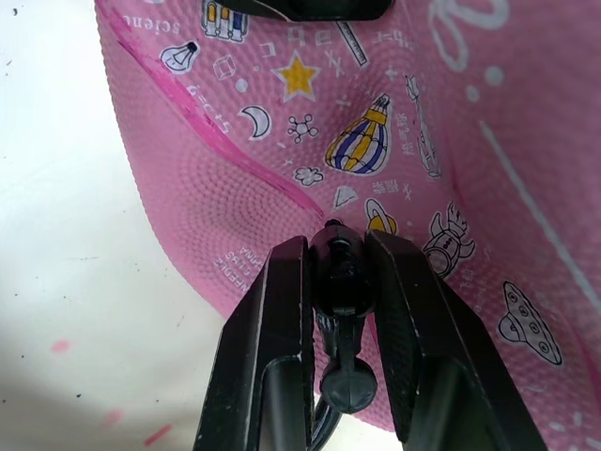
Weighing the point at x=568, y=38 against the point at x=148, y=312 for camera distance, the nearer is the point at x=568, y=38.
Weighing the point at x=351, y=239 against the point at x=120, y=392 for camera distance, the nearer is the point at x=351, y=239.
From the point at x=96, y=283 to the point at x=568, y=38 it is 17.2 centimetres.
The z-distance from the camera to the point at x=96, y=283 is 15.4 centimetres.
Measured from the camera, the point at x=84, y=395 is 15.1 centimetres away.
